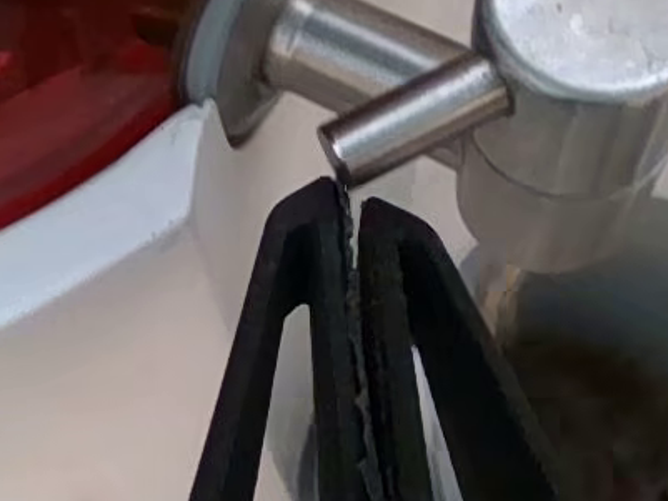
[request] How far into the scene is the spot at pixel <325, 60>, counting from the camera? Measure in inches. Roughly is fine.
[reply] 6 in, roughly.
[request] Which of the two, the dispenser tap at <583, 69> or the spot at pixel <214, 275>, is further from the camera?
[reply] That would be the spot at pixel <214, 275>.
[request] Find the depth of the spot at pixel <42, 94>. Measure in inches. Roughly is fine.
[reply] That's 5 in.
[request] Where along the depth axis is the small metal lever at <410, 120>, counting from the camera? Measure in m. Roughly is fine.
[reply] It's roughly 0.11 m from the lens.
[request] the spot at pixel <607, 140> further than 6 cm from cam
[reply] yes
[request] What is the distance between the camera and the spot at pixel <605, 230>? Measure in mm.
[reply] It's 141 mm away.
